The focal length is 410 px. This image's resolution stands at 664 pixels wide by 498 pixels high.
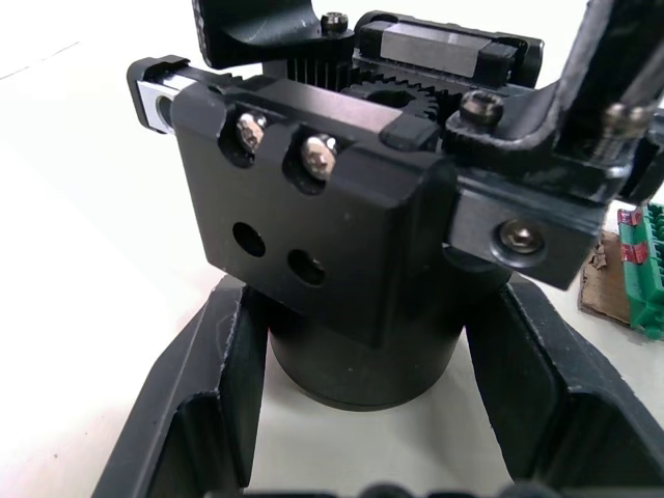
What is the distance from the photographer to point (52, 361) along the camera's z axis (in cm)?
10.1

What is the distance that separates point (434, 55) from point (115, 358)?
10.0 cm

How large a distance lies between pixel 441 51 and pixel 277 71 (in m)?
0.030

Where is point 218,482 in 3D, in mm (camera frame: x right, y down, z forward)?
(-18, 37, 63)

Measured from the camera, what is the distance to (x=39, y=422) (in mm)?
91

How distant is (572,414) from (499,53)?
0.184 ft

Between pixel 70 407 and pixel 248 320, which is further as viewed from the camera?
pixel 70 407

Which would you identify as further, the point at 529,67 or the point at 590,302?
the point at 590,302

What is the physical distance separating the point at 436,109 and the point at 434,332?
3.7 centimetres

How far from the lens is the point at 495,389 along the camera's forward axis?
7.3 cm

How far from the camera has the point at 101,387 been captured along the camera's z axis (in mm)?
96

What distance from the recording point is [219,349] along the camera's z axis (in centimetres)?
6.2

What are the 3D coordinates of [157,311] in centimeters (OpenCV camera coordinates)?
(-4.9, 1.8, 11.1)

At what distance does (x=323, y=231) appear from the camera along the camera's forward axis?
0.168ft

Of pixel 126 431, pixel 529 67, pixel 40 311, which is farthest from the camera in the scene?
pixel 40 311

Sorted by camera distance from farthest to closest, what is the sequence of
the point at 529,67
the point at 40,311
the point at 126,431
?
the point at 40,311
the point at 529,67
the point at 126,431

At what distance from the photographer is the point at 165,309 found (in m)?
0.112

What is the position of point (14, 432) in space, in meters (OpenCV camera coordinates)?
(-0.072, 0.041, 0.089)

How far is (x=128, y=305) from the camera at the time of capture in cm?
11.3

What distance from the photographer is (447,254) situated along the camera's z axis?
5.6 centimetres

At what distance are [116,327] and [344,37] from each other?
0.301ft

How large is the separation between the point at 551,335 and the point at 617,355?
0.207 ft

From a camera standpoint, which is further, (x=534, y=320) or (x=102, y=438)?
(x=102, y=438)
